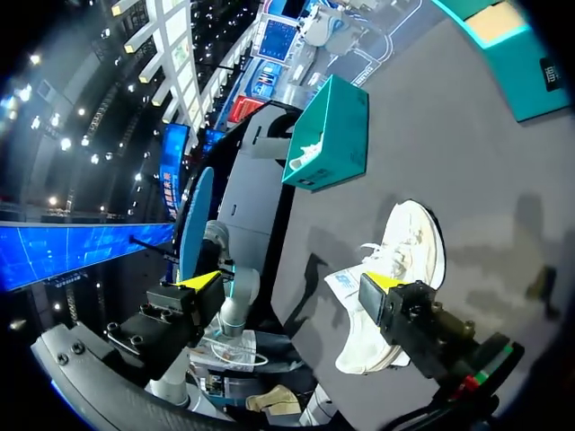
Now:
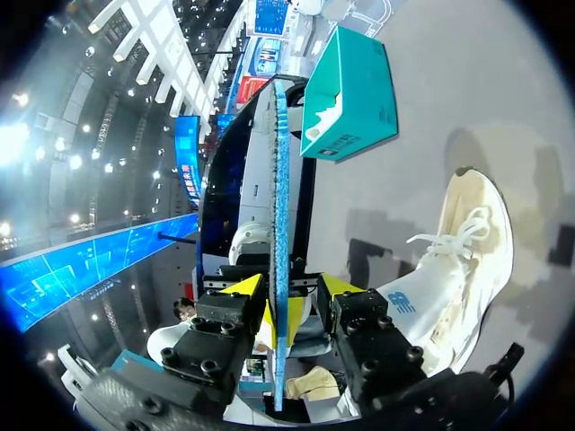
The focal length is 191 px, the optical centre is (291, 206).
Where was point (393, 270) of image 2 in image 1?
hidden
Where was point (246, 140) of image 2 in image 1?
[232, 160]
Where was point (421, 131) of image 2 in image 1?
[383, 172]
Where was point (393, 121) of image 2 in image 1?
[363, 162]
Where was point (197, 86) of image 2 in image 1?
[193, 96]
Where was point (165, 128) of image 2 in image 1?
[155, 132]
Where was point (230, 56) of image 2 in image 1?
[230, 72]
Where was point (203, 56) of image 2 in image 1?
[205, 67]
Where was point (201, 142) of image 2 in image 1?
[187, 153]
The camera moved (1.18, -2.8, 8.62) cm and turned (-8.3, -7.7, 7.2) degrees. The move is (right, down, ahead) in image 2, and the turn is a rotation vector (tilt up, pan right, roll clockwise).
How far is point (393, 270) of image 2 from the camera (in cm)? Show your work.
Match in image 1: hidden, so can't triangulate
Depth ~ 33.1 cm
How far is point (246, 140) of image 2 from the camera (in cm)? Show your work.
Match in image 1: (232, 160)
Lens distortion: small
With the camera's turn undone = (232, 160) rotated by (8.3, 7.7, -7.2) degrees = (250, 138)
Shift in x = 250 - 246 = 4 px, too small to triangulate
Depth ~ 256.0 cm
